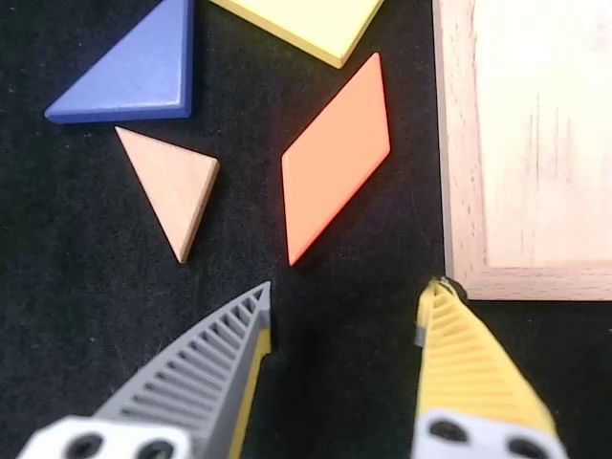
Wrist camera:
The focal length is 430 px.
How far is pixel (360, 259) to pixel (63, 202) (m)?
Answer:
Around 0.098 m.
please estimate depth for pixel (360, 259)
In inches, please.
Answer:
Around 5.4 in.
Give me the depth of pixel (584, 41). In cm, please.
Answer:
Around 14.3 cm.
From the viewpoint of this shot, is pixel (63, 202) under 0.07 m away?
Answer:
No.
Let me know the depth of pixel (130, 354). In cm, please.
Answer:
Around 13.6 cm.
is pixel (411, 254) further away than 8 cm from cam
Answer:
Yes.
